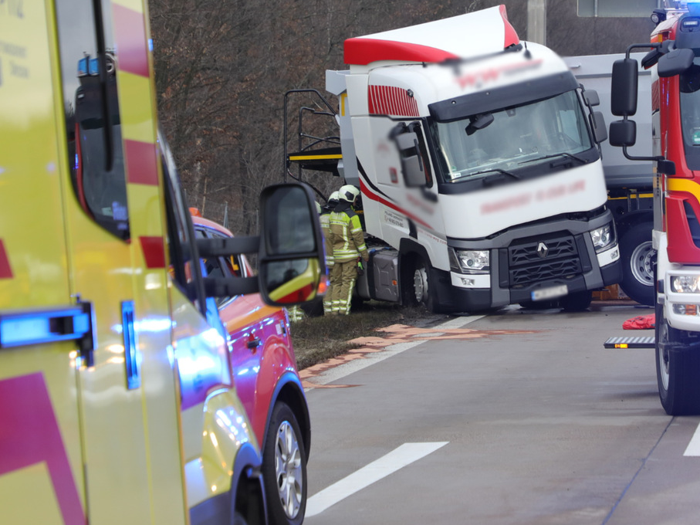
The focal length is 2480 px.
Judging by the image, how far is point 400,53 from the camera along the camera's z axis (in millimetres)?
13504

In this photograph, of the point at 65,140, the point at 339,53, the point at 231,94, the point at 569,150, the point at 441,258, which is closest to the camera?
the point at 65,140

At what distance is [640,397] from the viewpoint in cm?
2228

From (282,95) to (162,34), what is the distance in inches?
278

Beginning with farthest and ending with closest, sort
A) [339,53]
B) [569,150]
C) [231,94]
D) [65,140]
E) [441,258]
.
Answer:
[231,94] > [339,53] > [441,258] > [569,150] > [65,140]

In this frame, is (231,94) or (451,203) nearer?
(451,203)

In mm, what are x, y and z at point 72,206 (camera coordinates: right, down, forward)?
(-587, -119, 5263)

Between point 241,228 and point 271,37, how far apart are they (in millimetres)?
32660

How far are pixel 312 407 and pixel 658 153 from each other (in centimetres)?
472

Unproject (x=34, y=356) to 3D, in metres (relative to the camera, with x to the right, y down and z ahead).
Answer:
(-0.62, 0.18, 4.85)

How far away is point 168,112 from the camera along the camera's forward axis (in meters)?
38.9

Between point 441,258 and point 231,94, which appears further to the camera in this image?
point 231,94

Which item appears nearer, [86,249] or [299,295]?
[86,249]

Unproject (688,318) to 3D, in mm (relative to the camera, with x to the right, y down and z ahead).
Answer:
(2549, 421, 18700)

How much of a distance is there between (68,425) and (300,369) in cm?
2330

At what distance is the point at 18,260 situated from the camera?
15.5 feet

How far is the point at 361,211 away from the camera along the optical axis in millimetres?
40342

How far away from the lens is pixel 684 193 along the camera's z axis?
61.1 ft

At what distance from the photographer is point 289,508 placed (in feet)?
42.4

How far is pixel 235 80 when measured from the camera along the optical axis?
35.2 meters

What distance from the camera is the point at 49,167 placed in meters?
5.06

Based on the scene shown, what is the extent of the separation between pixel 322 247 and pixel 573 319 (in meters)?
30.6

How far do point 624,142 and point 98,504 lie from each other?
35.1 ft
